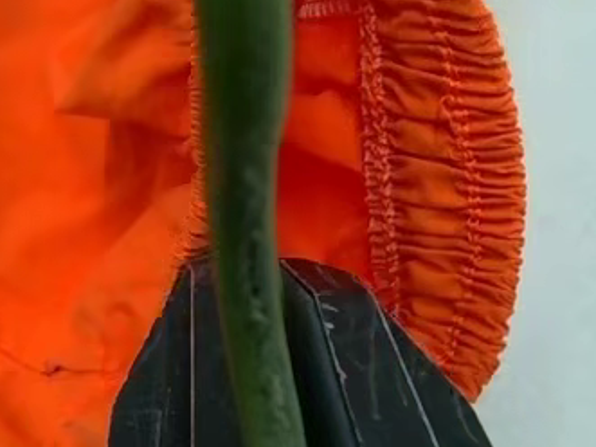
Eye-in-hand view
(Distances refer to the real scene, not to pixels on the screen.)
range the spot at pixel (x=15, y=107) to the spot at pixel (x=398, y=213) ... 131 mm
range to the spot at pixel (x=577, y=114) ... 247 mm
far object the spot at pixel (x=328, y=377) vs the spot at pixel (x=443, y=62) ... The spot at pixel (x=443, y=62)
